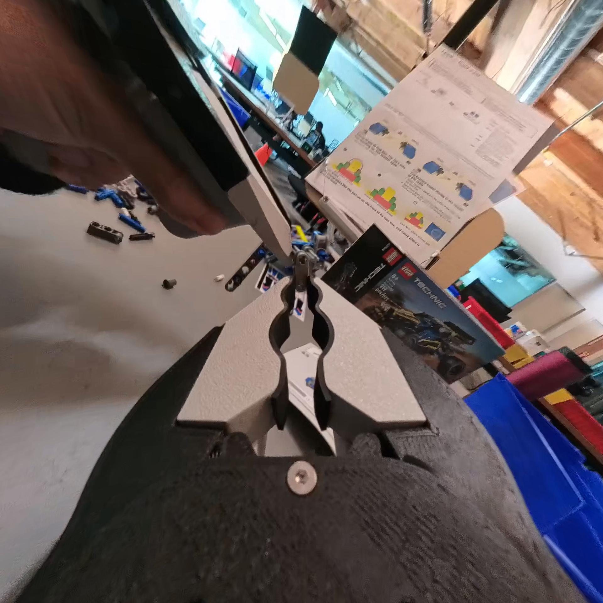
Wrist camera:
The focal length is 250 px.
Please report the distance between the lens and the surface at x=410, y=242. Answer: Looks like 46.6 cm.
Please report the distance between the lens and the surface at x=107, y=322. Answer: Looks like 16.8 cm.
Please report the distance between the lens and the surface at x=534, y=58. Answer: Looks like 270.5 cm.
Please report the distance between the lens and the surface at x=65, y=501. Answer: Looks like 10.7 cm.
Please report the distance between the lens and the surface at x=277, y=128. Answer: Looks like 174.4 cm.
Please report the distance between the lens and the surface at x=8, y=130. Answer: Looks like 10.6 cm.
